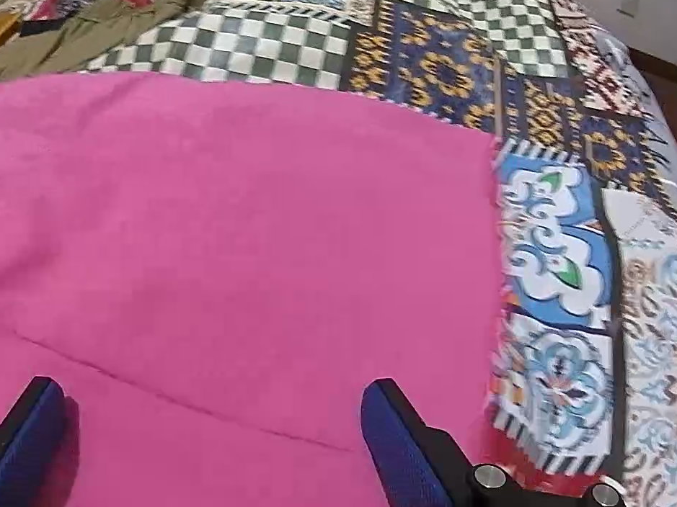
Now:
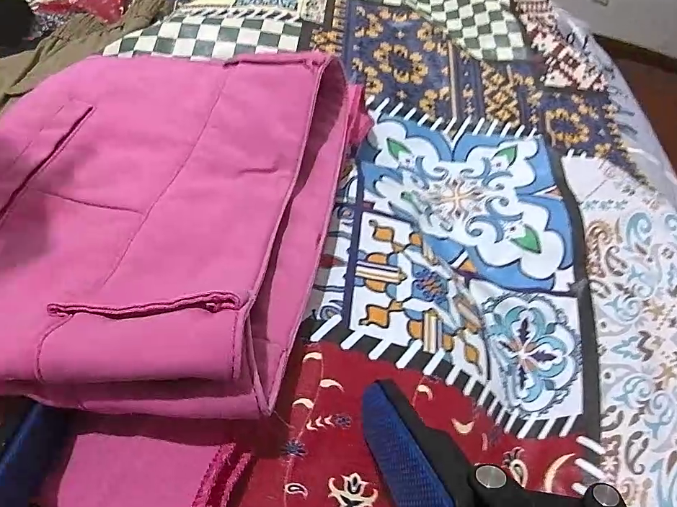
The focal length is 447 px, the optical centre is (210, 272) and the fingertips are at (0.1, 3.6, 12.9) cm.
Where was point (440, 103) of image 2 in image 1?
[485, 120]
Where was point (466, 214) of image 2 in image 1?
[509, 241]
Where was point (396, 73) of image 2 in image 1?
[443, 85]
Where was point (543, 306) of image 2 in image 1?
[579, 343]
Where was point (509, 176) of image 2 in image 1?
[551, 204]
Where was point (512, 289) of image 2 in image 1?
[552, 325]
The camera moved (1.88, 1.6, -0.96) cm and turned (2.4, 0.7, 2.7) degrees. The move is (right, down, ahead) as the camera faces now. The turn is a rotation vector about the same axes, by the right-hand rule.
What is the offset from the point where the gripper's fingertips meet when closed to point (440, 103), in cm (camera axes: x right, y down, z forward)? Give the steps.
In image 1: (485, 120)
Lens distortion: too large to triangulate
Depth ≈ 26.6 cm
Right of the camera ≈ 16.1 cm
Down from the camera ≈ -11.9 cm
From the fingertips = (right, down, depth) − fingertips = (16.1, -11.9, 26.6) − (0.1, 3.6, 12.9) = (16.0, -15.5, 13.7) cm
If I closed now, would that point be between the fingertips? no
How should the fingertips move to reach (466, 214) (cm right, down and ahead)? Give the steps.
In image 1: (509, 241)
Lens distortion: too large to triangulate
Depth ≈ 21.7 cm
Right of the camera ≈ 14.2 cm
Down from the camera ≈ -3.2 cm
From the fingertips = (right, down, depth) − fingertips = (14.2, -3.2, 21.7) − (0.1, 3.6, 12.9) = (14.1, -6.8, 8.8) cm
If I closed now, would that point be between the fingertips? no
